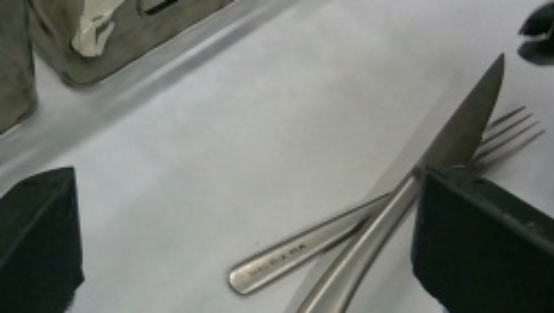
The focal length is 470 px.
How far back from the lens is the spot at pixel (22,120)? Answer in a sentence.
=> The distance from the camera to the spot at pixel (22,120) is 19.7 centimetres.
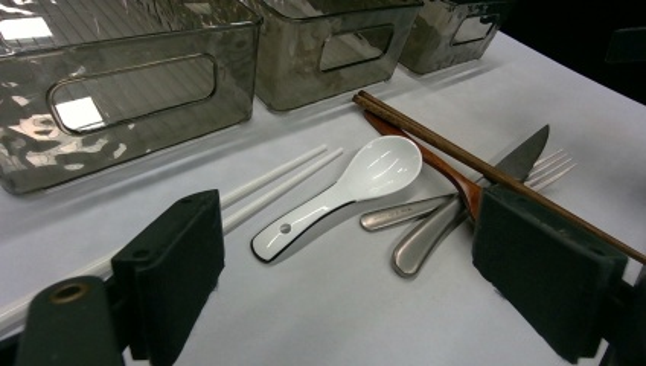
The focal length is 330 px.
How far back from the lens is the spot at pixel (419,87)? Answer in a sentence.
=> The distance from the camera to the spot at pixel (419,87) is 34.6 centimetres.
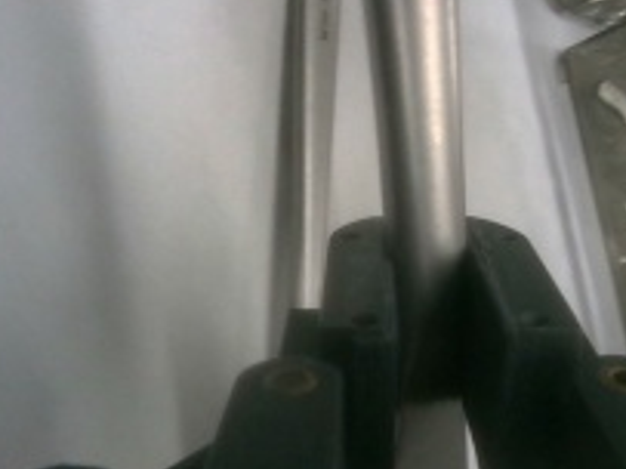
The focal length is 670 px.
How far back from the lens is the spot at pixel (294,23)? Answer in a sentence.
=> The distance from the camera to the spot at pixel (294,23) is 15.3 centimetres.
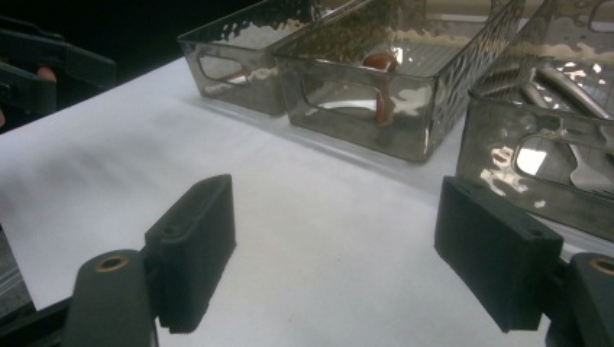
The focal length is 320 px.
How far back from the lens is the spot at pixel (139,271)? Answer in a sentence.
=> The distance from the camera to the spot at pixel (139,271) is 6.0 centimetres.
